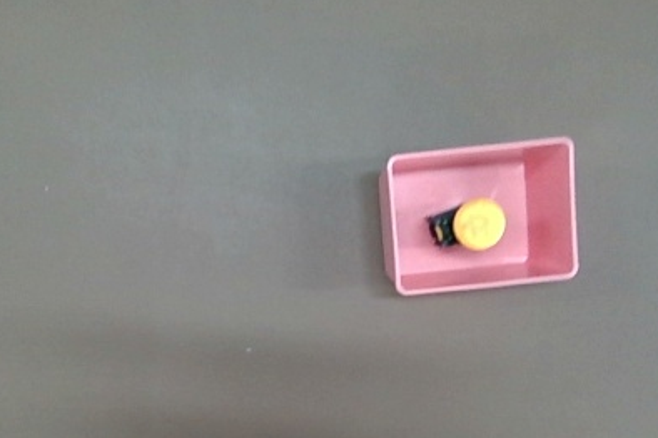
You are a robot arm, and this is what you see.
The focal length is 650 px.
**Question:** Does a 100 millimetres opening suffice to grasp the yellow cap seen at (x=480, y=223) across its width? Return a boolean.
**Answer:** true

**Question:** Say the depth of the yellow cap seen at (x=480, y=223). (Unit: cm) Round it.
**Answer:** ~49 centimetres

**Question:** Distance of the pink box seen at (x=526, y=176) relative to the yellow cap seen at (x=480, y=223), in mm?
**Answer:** ~110 millimetres

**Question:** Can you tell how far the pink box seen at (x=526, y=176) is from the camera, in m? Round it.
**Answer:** ~0.56 metres

